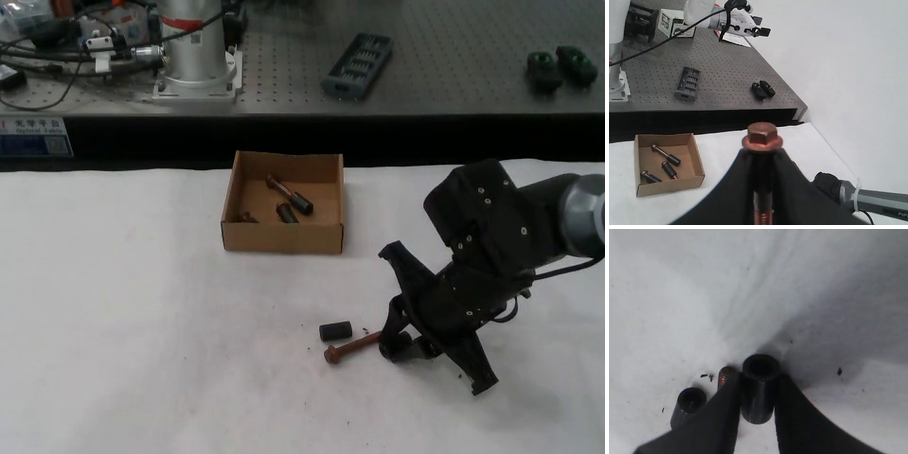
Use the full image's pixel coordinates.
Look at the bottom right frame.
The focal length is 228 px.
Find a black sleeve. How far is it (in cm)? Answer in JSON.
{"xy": [759, 390], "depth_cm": 10.1}
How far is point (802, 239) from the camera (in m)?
0.077
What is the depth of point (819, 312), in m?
0.090
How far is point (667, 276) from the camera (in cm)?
10.7
